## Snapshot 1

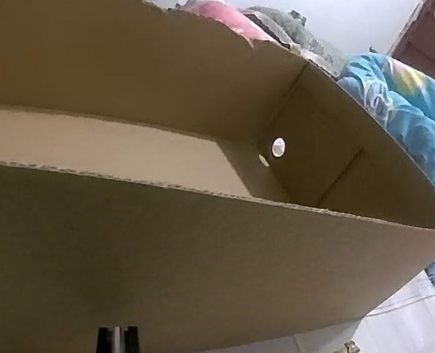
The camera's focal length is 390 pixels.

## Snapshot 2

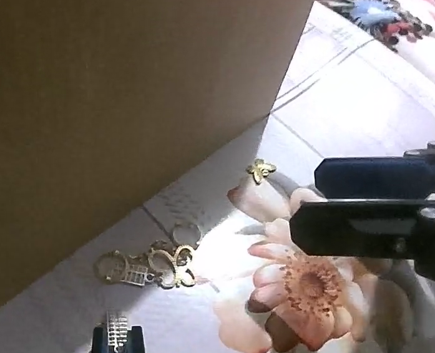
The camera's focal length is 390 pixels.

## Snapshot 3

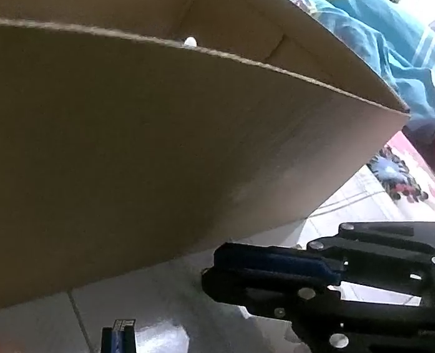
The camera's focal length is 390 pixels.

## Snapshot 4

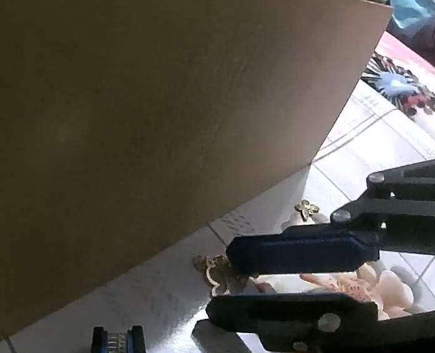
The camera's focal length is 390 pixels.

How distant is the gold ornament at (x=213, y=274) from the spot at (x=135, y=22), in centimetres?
11.4 cm
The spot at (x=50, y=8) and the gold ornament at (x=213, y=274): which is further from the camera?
The gold ornament at (x=213, y=274)
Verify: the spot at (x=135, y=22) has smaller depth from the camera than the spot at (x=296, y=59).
Yes
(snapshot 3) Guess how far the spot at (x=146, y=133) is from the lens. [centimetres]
8.3 cm
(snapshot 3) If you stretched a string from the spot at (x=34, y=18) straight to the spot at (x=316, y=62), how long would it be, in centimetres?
20.8 cm
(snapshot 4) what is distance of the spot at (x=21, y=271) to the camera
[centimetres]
8.6 cm
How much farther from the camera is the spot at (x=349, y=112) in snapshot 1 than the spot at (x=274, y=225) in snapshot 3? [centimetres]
8.6 cm
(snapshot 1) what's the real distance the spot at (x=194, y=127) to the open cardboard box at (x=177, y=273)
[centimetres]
26.2 cm
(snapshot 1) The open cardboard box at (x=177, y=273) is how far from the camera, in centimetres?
10.8 cm
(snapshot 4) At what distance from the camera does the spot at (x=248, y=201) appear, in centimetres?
19.2 cm
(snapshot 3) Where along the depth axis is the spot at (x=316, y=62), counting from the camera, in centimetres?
26.7 cm
